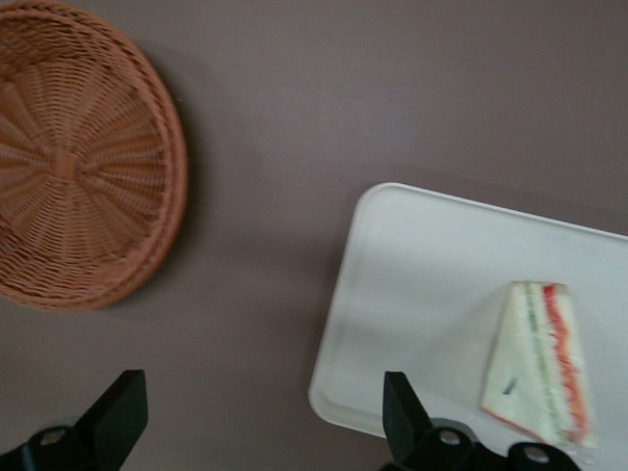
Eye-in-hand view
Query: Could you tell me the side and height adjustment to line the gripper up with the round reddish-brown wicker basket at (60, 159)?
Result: left: 23.6cm and up: 9.9cm
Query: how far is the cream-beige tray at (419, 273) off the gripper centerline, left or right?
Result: right: 13.6cm
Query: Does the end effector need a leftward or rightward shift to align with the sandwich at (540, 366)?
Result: right
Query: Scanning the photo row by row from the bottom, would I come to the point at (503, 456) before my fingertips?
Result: yep
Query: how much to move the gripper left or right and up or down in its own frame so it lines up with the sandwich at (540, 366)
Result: right: 22.0cm and down: 7.9cm
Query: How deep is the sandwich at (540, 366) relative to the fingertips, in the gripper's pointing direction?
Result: 16.7cm
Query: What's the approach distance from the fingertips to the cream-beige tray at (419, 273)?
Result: 24.2cm
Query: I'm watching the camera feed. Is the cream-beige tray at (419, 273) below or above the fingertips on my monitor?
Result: above
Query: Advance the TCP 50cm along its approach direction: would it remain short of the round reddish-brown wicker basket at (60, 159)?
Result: nope
